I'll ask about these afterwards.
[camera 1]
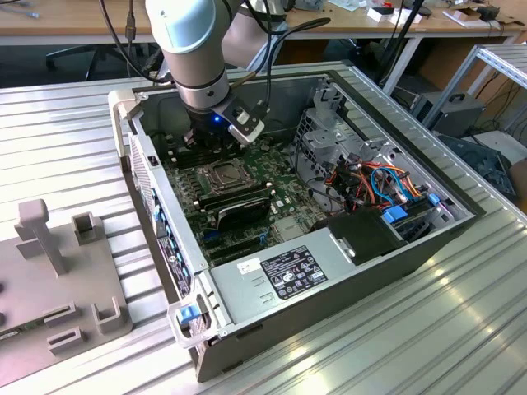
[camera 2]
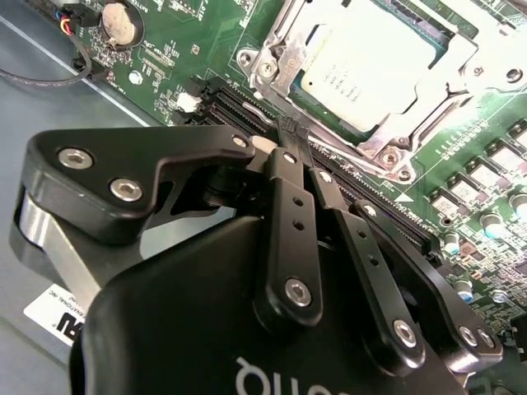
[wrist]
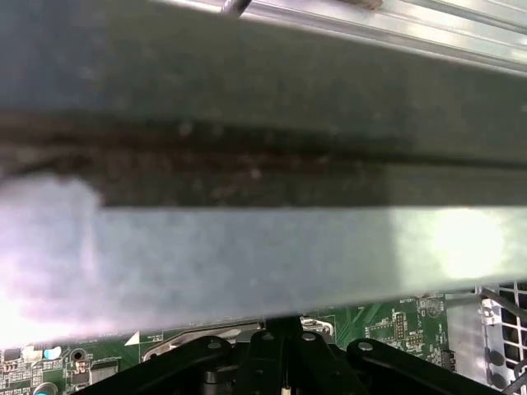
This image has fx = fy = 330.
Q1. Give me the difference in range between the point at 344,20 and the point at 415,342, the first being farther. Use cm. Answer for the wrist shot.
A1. 3.3cm

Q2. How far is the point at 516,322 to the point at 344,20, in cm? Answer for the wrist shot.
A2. 26.2cm

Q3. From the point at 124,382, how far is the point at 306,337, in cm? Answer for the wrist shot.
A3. 6.0cm

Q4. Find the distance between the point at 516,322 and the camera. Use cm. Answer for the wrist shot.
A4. 24.2cm

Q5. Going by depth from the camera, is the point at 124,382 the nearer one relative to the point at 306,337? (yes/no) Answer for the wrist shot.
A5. yes

